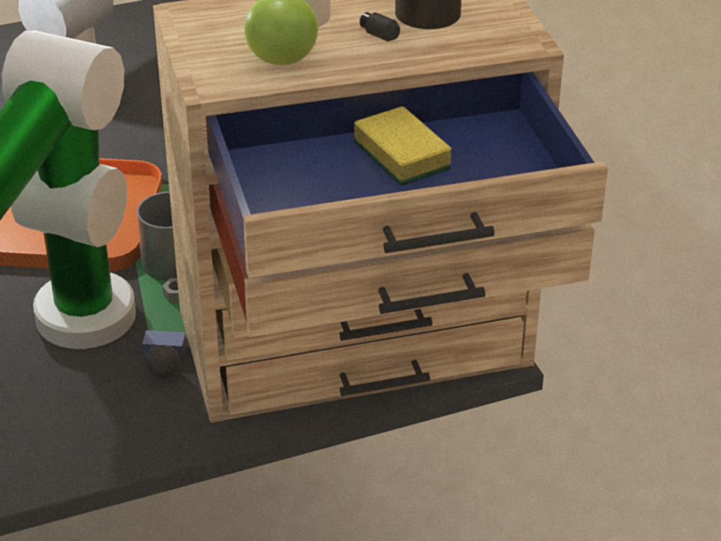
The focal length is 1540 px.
Q1. How far away from the viewer does the spot at <529, 1> sit?
A1. 408 centimetres

Q2. How far away from the viewer does the block seen at <164, 339> sit?
A2. 199 centimetres

Q3. How far away from the viewer does the sponge seen at <402, 146> sit?
A3. 166 centimetres

Q4. How far away from the viewer does the spot at <274, 442> sit?
A4. 187 centimetres

Q5. How far away from the viewer does the plug seen at <380, 25> sit?
A5. 171 centimetres

